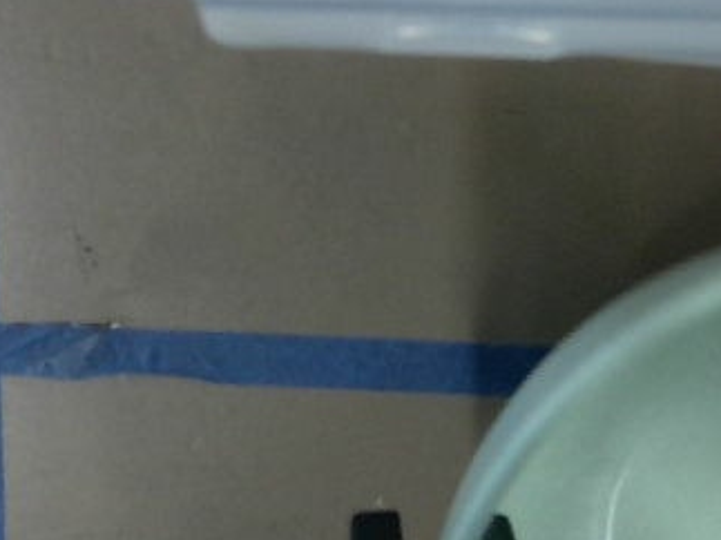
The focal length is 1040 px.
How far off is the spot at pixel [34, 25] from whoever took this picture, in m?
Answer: 0.166 m
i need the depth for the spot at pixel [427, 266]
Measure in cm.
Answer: 18.0 cm
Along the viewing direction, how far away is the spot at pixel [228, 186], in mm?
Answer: 175 mm
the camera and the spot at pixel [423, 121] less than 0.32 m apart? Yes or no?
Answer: Yes
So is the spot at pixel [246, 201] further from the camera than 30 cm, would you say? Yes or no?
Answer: No
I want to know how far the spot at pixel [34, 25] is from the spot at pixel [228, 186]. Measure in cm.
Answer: 4.1 cm
